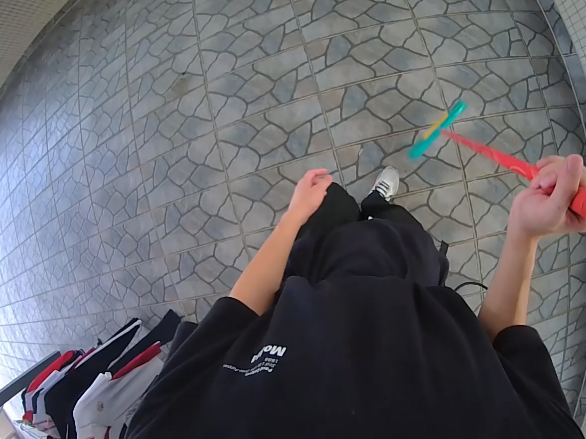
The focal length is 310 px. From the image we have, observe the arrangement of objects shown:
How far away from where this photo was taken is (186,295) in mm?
1832

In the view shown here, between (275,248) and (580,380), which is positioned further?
(580,380)

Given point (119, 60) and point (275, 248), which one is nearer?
point (275, 248)

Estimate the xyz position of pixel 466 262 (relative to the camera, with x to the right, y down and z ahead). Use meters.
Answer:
(0.891, 0.213, 1.394)

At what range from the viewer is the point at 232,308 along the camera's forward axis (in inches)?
16.71

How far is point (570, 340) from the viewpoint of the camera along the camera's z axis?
1.216 meters

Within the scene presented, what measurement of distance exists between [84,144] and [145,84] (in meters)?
0.716

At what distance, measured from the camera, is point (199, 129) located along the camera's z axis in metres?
1.645

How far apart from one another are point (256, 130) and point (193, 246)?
76.8 centimetres

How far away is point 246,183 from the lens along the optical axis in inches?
64.26

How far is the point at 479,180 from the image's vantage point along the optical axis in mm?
1339

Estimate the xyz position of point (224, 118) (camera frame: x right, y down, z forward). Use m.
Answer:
(-0.383, -0.552, 1.599)

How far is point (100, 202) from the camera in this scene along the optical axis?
1.909 m

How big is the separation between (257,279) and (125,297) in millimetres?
2007

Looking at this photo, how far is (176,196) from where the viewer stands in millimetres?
1769

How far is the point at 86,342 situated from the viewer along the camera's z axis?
7.457 ft

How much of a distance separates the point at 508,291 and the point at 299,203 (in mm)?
421

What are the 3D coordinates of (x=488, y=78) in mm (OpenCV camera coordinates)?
(980, -764, 1236)

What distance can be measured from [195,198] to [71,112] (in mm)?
1472

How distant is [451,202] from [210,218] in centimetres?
129.3
